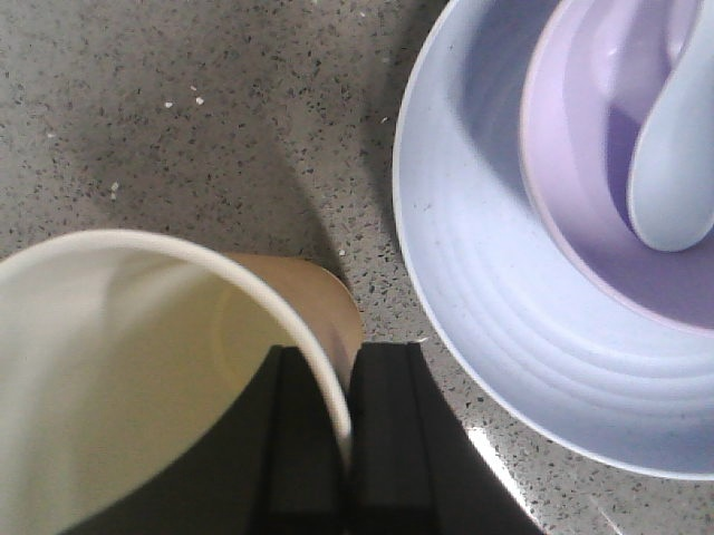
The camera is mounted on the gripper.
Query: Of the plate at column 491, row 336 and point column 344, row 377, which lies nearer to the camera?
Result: Point column 344, row 377
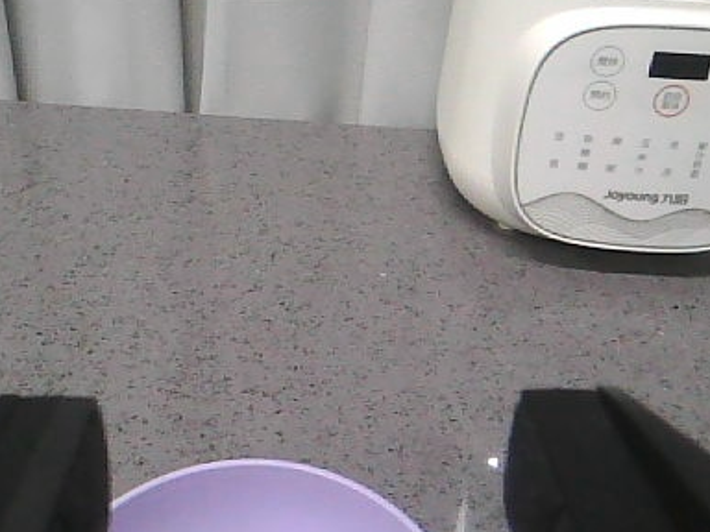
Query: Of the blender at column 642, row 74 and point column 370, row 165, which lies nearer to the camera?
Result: The blender at column 642, row 74
